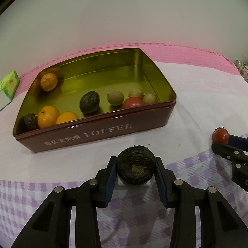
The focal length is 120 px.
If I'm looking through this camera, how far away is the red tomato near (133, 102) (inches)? 6.2 inches
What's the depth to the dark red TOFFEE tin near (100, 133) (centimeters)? 14.5 centimeters
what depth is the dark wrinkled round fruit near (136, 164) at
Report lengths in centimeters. 10.3 centimeters
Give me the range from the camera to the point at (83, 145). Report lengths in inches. 6.1 inches
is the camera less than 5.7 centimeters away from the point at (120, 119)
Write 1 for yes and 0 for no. 0
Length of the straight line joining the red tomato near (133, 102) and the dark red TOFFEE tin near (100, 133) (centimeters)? 6.0 centimeters
